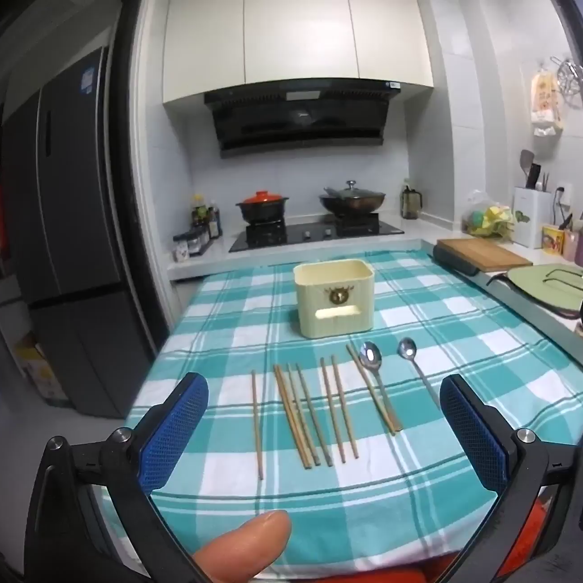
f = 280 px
What's the actual width across the cream utensil holder @ column 336, row 292? Round it. Spell it out.
fifteen centimetres

In this picture, how far from the camera is the metal spoon @ column 370, row 357? Round it. Spell it out.
forty-eight centimetres

Camera-to-chopstick @ column 383, row 414 range? Round it. Spell it out.
thirty-seven centimetres

How do the cream utensil holder @ column 336, row 292 and the teal checkered cloth @ column 413, row 498 compare, which is closer to the camera?
the teal checkered cloth

